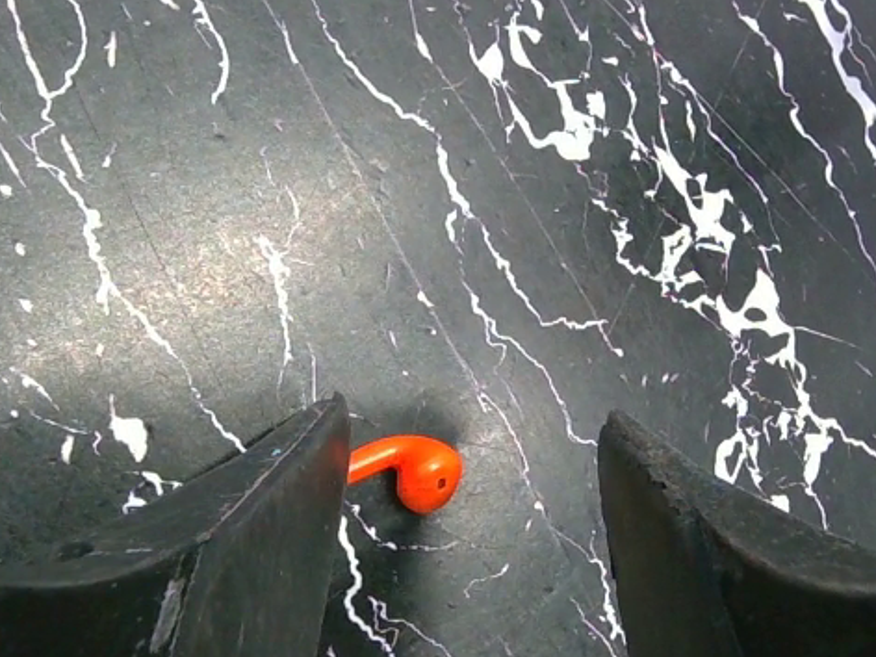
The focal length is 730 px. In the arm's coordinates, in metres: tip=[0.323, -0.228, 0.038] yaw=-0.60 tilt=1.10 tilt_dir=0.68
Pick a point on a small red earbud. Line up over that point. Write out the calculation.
Small red earbud: at (427, 464)
Where the gripper would land: (427, 429)
Gap right in the picture: about -0.002 m
Gap up in the picture: about -0.008 m
Picture right, in the arm's axes = (cos(yaw), sin(yaw)) = (cos(-0.60), sin(-0.60)) = (0.825, -0.565)
Picture up, in the arm's axes = (-sin(yaw), cos(yaw)) = (0.565, 0.825)
Move = gap right * picture right + gap up * picture up = -0.002 * (0.825, -0.565) + (-0.008) * (0.565, 0.825) = (-0.006, -0.005) m
New position = tip + move = (0.323, -0.228) + (-0.006, -0.005) = (0.317, -0.233) m
Length of the move = sqrt((-0.006)^2 + (-0.005)^2) = 0.008 m
Lined up before the move (within 0.02 m)? 0.008 < 0.02, so yes
